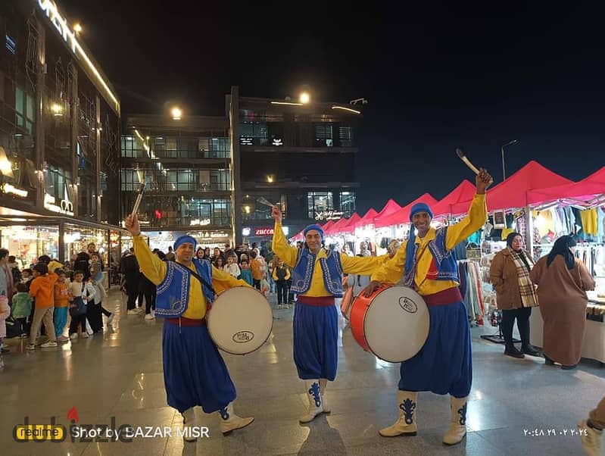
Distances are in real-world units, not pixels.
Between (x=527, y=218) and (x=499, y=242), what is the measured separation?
1289mm

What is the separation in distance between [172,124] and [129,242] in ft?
36.8

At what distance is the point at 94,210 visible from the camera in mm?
22359

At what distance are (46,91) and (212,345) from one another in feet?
53.9

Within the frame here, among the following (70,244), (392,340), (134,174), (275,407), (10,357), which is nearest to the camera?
(392,340)

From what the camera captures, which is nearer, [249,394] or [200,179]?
[249,394]

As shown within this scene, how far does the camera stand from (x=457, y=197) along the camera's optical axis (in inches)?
320

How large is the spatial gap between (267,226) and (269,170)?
511 centimetres

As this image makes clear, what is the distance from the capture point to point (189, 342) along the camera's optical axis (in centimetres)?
318

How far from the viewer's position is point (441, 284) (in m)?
3.14

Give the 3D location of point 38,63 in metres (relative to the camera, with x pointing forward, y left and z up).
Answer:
(14.48, 9.53, 5.94)

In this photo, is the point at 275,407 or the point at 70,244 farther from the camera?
the point at 70,244

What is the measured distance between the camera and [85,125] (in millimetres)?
20594

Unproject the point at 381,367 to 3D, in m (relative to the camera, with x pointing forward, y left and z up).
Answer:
(5.04, -0.99, -1.75)

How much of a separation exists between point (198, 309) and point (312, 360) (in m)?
1.09

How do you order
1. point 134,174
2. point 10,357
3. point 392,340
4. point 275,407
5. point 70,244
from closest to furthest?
1. point 392,340
2. point 275,407
3. point 10,357
4. point 70,244
5. point 134,174

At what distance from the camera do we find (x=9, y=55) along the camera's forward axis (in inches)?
514

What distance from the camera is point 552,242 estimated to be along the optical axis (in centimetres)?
736

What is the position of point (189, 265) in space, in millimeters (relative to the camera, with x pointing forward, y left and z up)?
(3373, 948, -315)

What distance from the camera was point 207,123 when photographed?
35219 millimetres

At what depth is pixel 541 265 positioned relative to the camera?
16.6 feet

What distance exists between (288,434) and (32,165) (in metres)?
14.5

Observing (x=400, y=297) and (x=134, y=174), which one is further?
(x=134, y=174)
